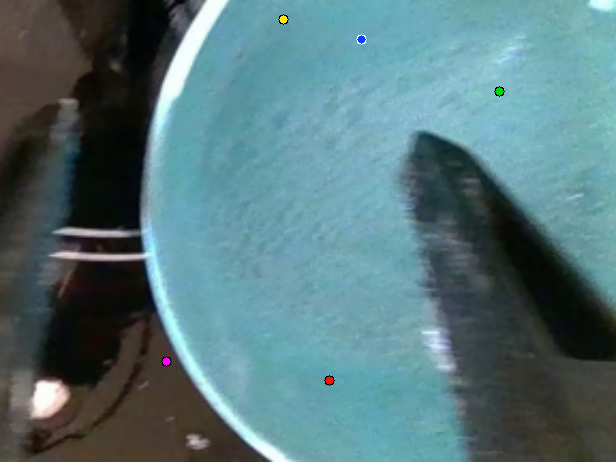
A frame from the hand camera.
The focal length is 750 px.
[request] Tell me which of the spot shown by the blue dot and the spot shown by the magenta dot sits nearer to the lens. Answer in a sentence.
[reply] Between the spot shown by the magenta dot and the spot shown by the blue dot, the nearer to the camera turns out to be the spot shown by the blue dot.
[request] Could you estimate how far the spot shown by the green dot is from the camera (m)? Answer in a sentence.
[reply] Along the camera's viewing axis, the spot shown by the green dot is 0.158 m out.
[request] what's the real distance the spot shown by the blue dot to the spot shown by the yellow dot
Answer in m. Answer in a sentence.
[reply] The distance separating the spot shown by the blue dot and the spot shown by the yellow dot is roughly 0.016 m.
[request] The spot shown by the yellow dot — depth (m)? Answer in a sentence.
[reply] The scene depth at the spot shown by the yellow dot is 0.145 m.
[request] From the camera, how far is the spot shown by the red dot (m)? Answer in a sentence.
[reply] Seen from the camera, the spot shown by the red dot lies at a depth of 0.164 m.
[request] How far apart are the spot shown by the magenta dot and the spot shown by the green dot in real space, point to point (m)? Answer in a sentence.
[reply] The distance separating the spot shown by the magenta dot and the spot shown by the green dot is roughly 0.097 m.
